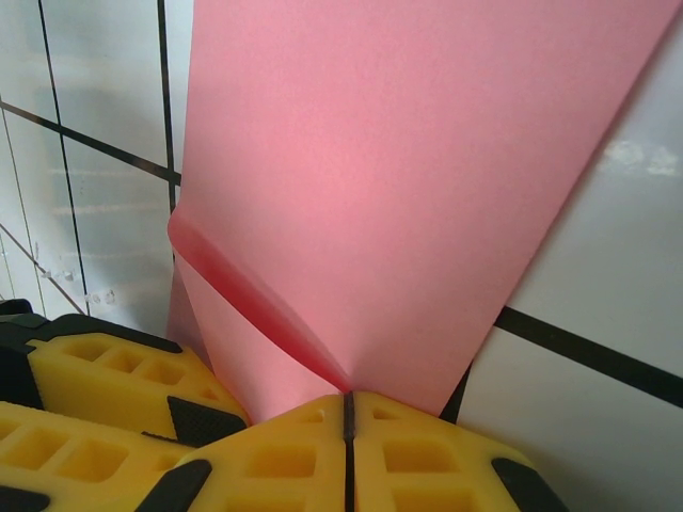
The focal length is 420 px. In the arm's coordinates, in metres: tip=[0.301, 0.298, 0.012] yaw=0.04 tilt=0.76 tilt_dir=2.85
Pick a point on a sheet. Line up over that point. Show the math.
Sheet: at (404, 161)
Spot straight below the gripper: (359, 410)
Gap right in the image ≈ 0.013 m
Gap up in the image ≈ 0.055 m
Image right, in the arm's axes = (cos(yaw), sin(yaw)) = (cos(0.04), sin(0.04)) = (0.999, 0.040)
Image up, in the arm's axes = (-sin(yaw), cos(yaw)) = (-0.040, 0.999)
Move = gap right × image right + gap up × image up = 0.013 × (0.999, 0.040) + 0.055 × (-0.040, 0.999) = (0.011, 0.055) m
New position = tip + move = (0.301, 0.298) + (0.011, 0.055) = (0.312, 0.353) m
Distance to move = √(0.011² + 0.055²) = 0.056 m
Lined up before the move (within 0.02 m)? 0.056 ≥ 0.02, so no
